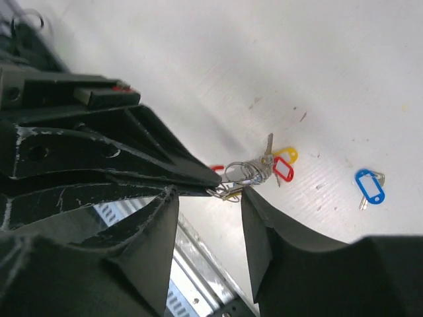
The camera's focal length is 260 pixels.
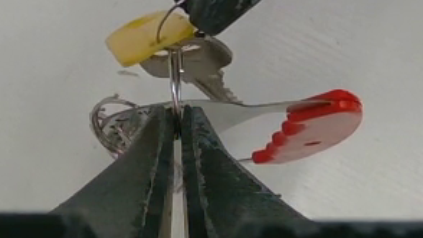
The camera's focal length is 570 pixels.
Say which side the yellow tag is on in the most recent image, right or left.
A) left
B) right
A

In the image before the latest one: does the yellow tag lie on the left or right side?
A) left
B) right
B

